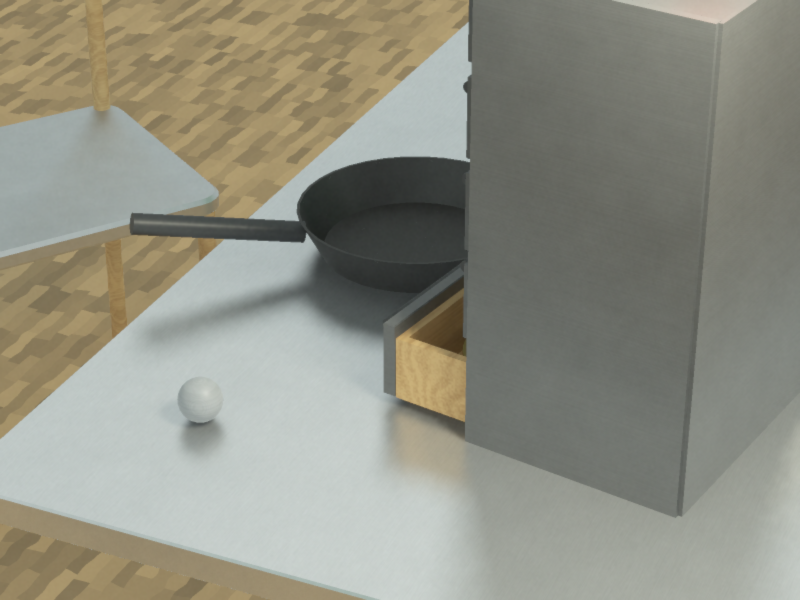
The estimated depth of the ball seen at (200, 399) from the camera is six feet.
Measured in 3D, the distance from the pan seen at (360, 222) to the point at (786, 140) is two feet.
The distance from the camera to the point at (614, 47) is five feet.
